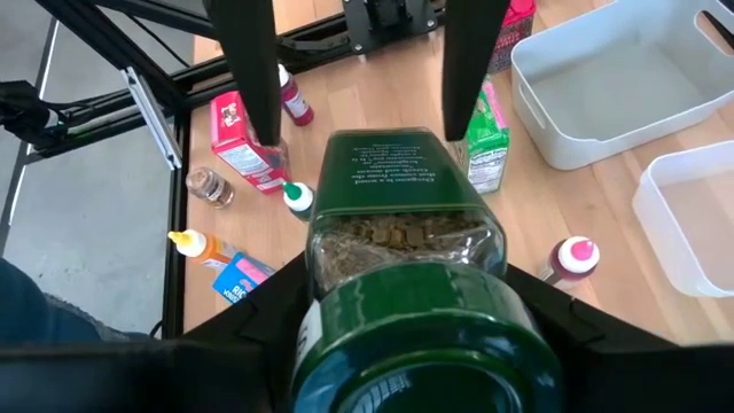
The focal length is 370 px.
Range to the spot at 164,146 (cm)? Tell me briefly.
The spot at 164,146 sits about 56.2 cm away.
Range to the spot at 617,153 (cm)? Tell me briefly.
The spot at 617,153 sits about 40.4 cm away.
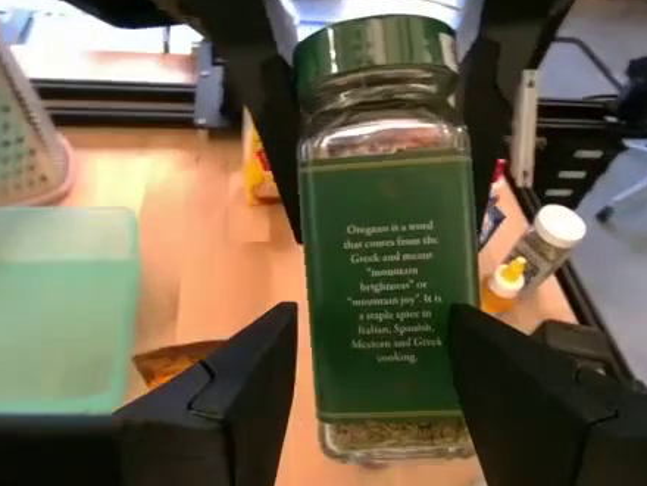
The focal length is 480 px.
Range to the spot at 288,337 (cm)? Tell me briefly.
The spot at 288,337 sits about 9.1 cm away.
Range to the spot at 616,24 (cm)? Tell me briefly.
The spot at 616,24 sits about 302.5 cm away.
